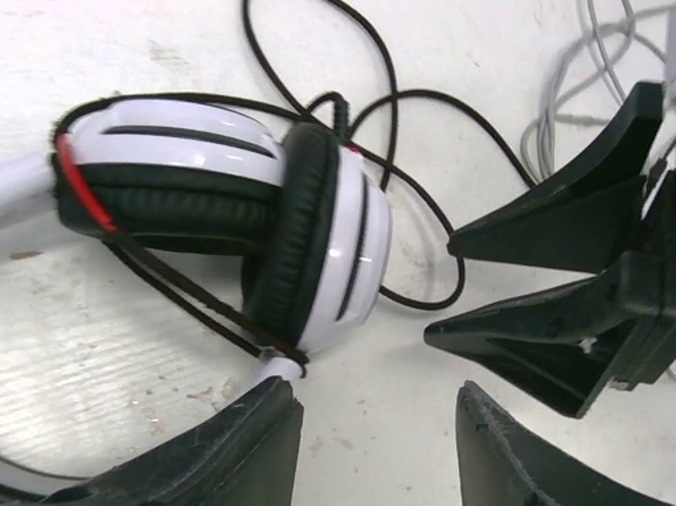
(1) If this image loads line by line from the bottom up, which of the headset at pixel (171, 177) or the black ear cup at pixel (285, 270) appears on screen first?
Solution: the black ear cup
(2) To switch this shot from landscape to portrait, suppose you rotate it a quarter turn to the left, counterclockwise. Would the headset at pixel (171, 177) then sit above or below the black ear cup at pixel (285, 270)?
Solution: below
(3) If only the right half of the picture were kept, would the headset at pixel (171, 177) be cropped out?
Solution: yes
